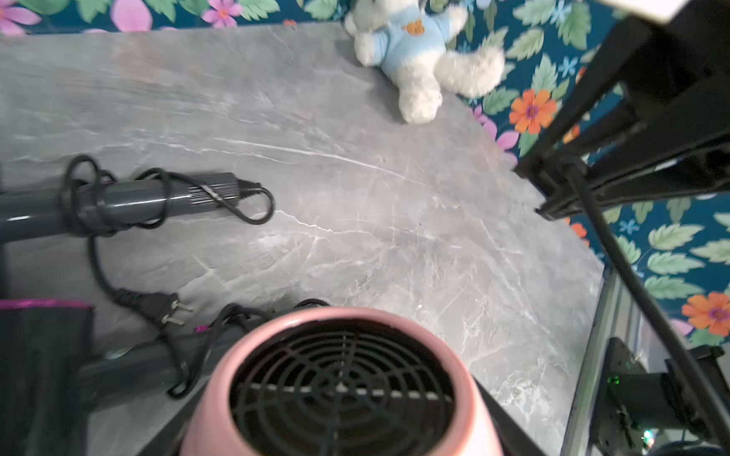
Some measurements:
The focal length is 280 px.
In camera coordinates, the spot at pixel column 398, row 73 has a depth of 0.50 meters.
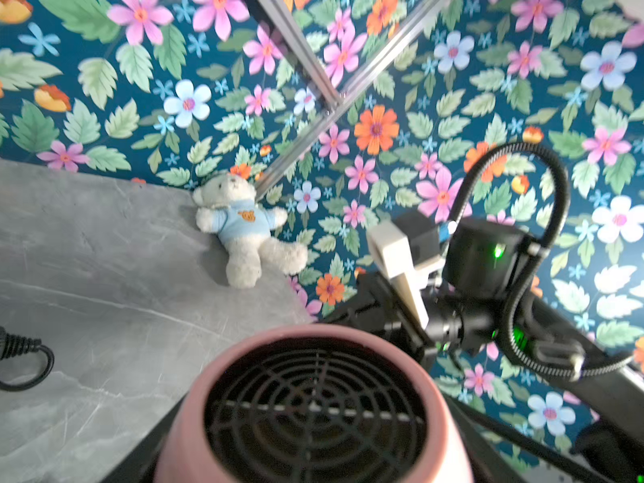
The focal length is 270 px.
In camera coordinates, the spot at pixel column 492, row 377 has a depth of 0.64 meters.
